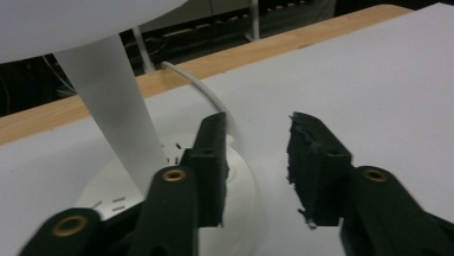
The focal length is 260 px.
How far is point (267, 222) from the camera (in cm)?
17.3
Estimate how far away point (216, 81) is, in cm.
31.2
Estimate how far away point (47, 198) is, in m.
0.204
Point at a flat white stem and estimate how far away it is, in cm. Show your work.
Position in the image: (111, 108)
Endpoints: (97, 125), (142, 98)
Span in the image = sqrt((142 - 97)**2 + (125 - 98)**2) = 52 px
Real span ~ 2.2 cm
Depth = focal length * real span / span in the image = 260 * 2.2 / 52 = 11.0 cm
